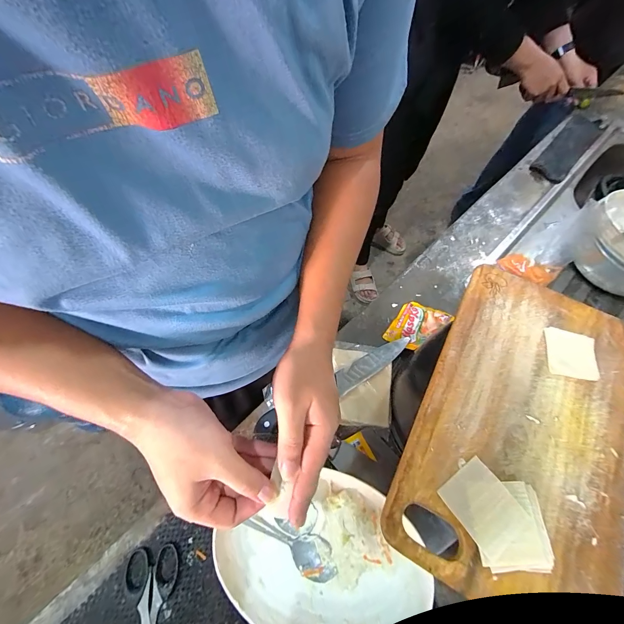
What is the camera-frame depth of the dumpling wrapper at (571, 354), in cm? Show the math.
Edges: (546, 354), (595, 354)
Physical span across the line of sight ≈ 5.1 cm
Apparent span = 595 − 546 = 49 px
Focal length ≈ 300 px
Distance = focal length × physical span ÷ apparent span = 300 × 5.1 ÷ 49 = 31.2 cm
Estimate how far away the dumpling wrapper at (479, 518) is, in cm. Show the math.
Edges: (452, 475), (520, 559)
Physical span across the line of sight ≈ 8.8 cm
Apparent span = √((520 − 452)² + (559 − 475)²) = 108 px
Distance = focal length × physical span ÷ apparent span = 300 × 8.8 ÷ 108 = 24.4 cm
